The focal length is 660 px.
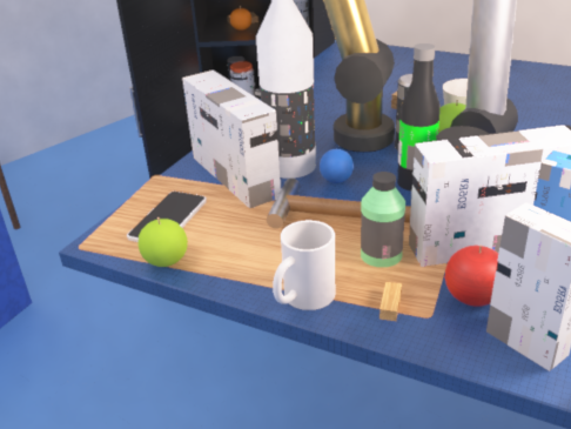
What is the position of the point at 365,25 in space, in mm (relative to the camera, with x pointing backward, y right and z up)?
(-1116, 135, 318)

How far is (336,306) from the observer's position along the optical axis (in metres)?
0.848

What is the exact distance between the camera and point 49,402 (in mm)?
1894

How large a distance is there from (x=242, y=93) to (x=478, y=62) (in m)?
0.365

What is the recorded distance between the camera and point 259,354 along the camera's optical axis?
6.607ft

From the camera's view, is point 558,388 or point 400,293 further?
point 400,293

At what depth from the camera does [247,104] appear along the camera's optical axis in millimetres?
1022

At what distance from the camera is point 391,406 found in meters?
1.818

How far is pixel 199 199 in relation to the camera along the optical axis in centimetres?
107.4

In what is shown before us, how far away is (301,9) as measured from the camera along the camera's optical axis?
228.4 centimetres

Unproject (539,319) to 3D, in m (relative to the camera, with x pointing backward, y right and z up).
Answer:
(-0.718, 0.278, -0.114)

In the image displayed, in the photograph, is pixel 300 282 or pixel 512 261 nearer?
pixel 512 261

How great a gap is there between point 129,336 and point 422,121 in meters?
1.412

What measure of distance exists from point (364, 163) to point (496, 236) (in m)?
0.326

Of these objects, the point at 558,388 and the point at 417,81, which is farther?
the point at 417,81

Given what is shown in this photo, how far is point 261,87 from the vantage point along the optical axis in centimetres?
107.7

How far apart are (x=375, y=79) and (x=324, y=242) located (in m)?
0.394
